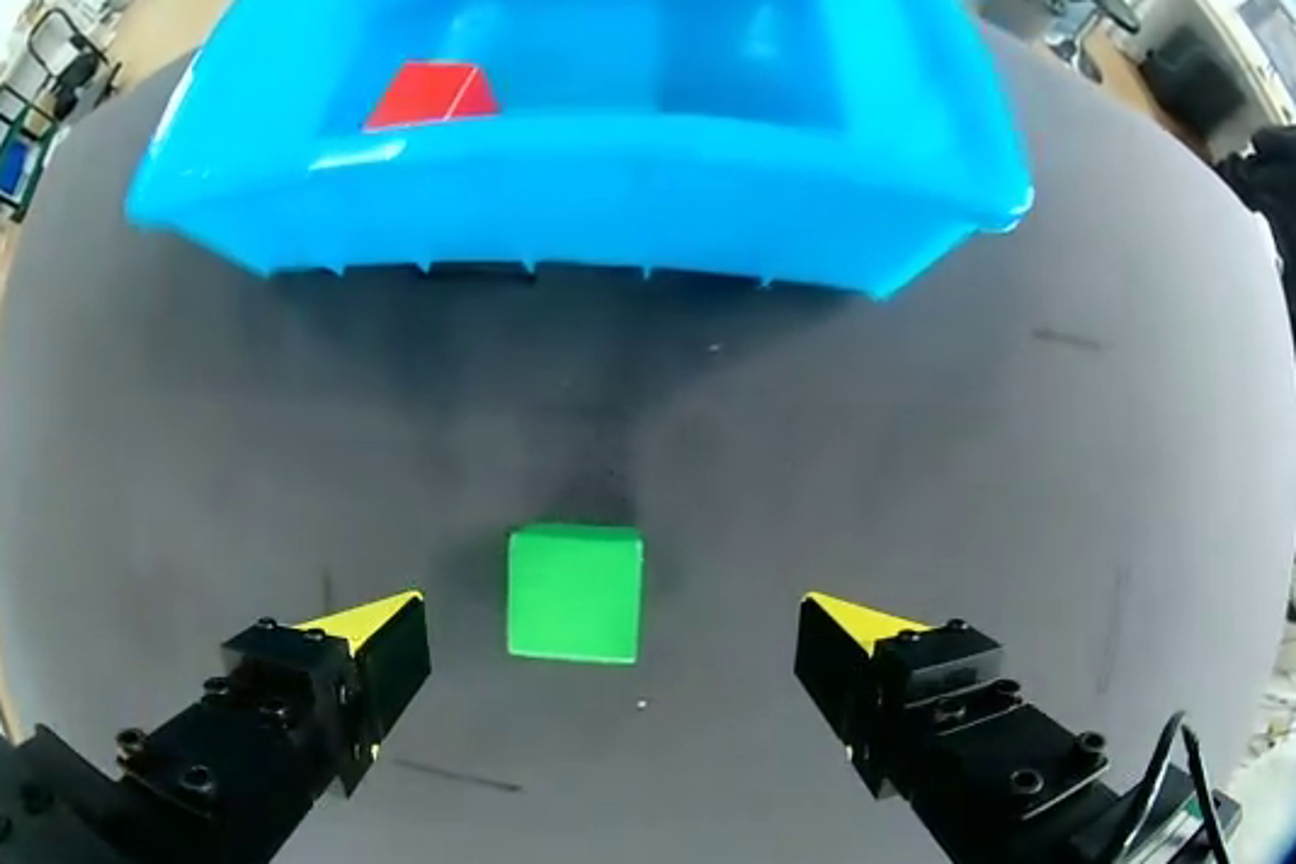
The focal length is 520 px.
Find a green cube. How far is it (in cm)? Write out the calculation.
Pixel: (576, 595)
Endpoints: (506, 594), (644, 594)
Span in the image = 644 − 506 = 138 px
Real span ≈ 3.1 cm
Distance = focal length × real span ÷ span in the image = 520 × 3.1 ÷ 138 = 11.7 cm
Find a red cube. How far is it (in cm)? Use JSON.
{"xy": [433, 98], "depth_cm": 12.2}
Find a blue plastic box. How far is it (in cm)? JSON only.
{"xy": [586, 200], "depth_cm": 10.4}
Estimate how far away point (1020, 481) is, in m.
0.135
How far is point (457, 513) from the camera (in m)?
0.143
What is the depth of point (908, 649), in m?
0.071
